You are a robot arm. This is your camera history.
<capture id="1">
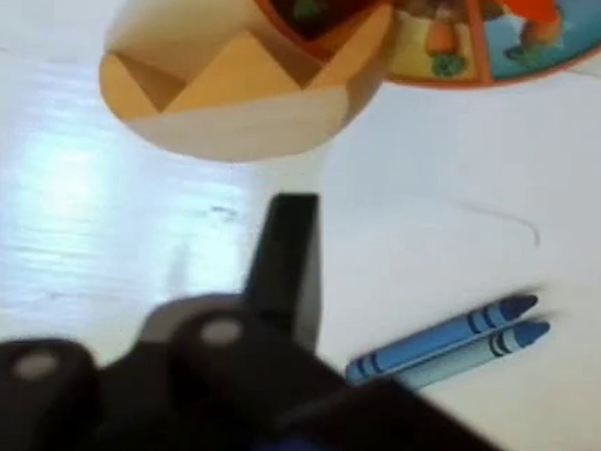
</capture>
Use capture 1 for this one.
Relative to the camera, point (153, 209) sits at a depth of 0.315 m.
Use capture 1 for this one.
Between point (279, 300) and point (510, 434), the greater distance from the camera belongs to point (510, 434).
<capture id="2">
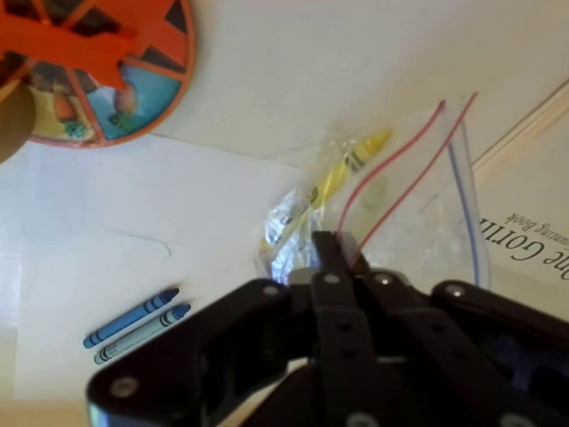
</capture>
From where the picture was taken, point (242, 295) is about 0.117 m away.
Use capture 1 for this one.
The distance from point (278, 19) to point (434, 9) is 0.036 m.
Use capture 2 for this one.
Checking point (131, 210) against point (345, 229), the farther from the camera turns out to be point (131, 210).
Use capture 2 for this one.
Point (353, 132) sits 0.205 m from the camera.
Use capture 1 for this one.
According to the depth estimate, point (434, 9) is 0.233 m from the camera.
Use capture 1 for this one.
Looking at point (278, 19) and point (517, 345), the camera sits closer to point (278, 19).
